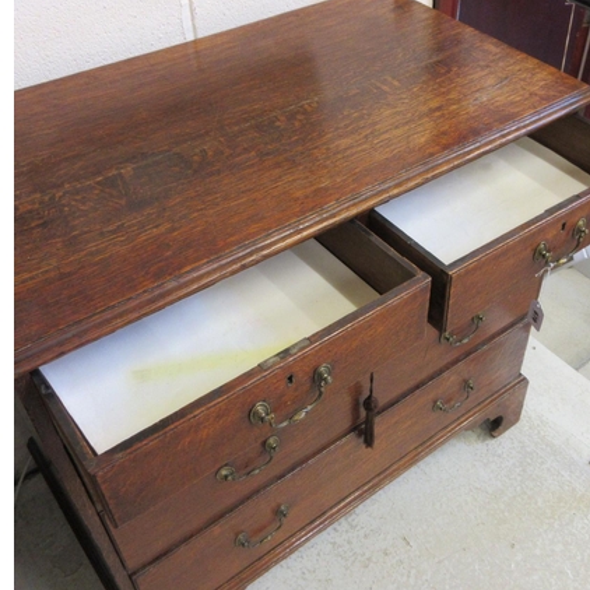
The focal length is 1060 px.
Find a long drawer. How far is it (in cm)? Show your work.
Pixel: (227, 497)
Edge pixels: (118, 547), (524, 337)
Span in pixels = √((524 − 118)² + (547 − 337)²) = 457 px
Actual span ≈ 74.4 cm
Distance from the camera = focal length × actual span ÷ span in pixels = 1060 × 74.4 ÷ 457 = 172.6 cm
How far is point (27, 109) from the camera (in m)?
1.82
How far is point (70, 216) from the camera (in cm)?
161.5
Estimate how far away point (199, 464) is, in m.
1.52
